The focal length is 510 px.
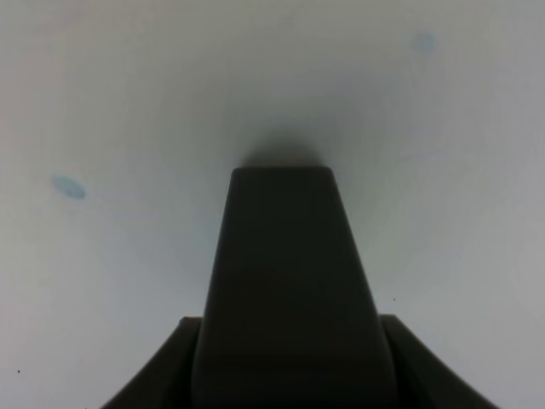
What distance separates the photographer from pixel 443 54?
0.502ft

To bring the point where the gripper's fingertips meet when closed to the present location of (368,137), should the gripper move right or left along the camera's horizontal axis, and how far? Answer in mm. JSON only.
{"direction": "right", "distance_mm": 26}

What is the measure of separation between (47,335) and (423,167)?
0.155 metres

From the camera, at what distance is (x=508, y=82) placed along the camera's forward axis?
0.157 meters

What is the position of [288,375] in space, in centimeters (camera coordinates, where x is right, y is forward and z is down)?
(0.2, 8.4, 2.7)

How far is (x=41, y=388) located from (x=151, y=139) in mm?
124

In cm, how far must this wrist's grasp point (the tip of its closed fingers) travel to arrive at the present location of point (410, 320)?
9.3

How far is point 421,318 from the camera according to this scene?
201mm

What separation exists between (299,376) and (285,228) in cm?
4.6

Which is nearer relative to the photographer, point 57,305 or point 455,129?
point 455,129

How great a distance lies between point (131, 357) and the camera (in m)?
0.209

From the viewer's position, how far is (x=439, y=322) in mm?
202

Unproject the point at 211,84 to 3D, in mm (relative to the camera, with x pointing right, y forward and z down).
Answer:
(-20, 157, -37)

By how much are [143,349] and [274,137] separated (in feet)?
0.340

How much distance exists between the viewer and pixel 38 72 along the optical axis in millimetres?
155

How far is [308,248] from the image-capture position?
0.116 meters

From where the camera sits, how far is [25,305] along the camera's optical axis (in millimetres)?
196

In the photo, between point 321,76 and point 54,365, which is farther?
point 54,365

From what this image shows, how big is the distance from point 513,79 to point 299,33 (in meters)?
0.066

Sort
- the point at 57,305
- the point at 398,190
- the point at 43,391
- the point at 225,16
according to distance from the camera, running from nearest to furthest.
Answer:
1. the point at 225,16
2. the point at 398,190
3. the point at 57,305
4. the point at 43,391

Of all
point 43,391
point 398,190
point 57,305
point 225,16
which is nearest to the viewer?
point 225,16

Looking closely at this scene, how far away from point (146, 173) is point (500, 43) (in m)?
0.116

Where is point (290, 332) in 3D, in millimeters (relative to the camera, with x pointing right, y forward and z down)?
(2, 90, 22)

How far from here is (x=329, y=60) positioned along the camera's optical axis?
154 mm

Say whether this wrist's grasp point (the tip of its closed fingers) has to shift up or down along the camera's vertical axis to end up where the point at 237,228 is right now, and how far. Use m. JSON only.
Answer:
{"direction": "up", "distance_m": 0.025}

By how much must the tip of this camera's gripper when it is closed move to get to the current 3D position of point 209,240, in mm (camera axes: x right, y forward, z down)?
(-27, 59, -19)

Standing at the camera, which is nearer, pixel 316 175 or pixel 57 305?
pixel 316 175
